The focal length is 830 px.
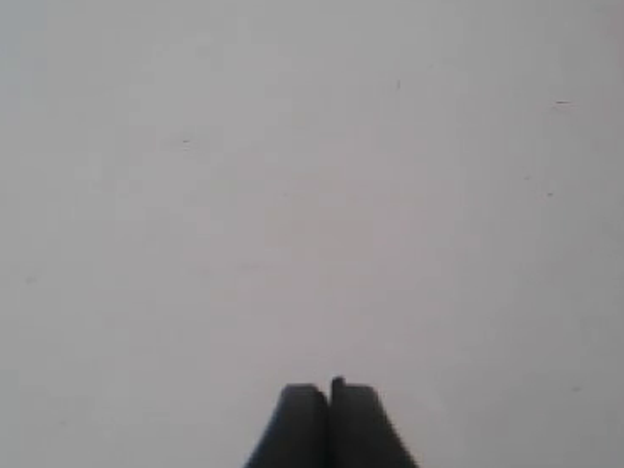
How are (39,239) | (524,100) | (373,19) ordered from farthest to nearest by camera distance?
(373,19)
(524,100)
(39,239)

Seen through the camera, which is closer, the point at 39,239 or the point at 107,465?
the point at 107,465

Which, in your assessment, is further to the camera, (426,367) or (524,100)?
(524,100)

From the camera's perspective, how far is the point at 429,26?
40.5cm

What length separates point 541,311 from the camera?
286mm

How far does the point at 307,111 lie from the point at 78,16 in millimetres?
142

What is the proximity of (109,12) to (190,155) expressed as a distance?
4.79 inches

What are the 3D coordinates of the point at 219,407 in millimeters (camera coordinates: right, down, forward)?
(-29, 55, 266)

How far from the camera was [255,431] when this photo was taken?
10.08 inches

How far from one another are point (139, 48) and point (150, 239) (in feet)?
0.422

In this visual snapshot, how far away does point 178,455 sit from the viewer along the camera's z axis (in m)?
0.255

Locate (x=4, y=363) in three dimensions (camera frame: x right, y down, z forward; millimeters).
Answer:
(-103, 44, 283)

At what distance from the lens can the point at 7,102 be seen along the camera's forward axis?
1.255 ft

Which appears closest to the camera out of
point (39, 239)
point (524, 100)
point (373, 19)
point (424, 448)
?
point (424, 448)

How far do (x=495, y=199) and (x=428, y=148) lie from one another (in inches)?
1.56

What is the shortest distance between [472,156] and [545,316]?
3.32 inches

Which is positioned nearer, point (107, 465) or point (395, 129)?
point (107, 465)

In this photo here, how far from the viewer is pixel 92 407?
0.269m

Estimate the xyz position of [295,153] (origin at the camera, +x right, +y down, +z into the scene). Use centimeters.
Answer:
(-0.7, -3.4, 35.0)

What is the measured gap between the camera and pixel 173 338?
0.287m

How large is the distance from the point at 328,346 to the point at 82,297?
0.092 m

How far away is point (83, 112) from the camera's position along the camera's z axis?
0.375 meters

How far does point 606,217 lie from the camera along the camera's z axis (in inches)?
12.39
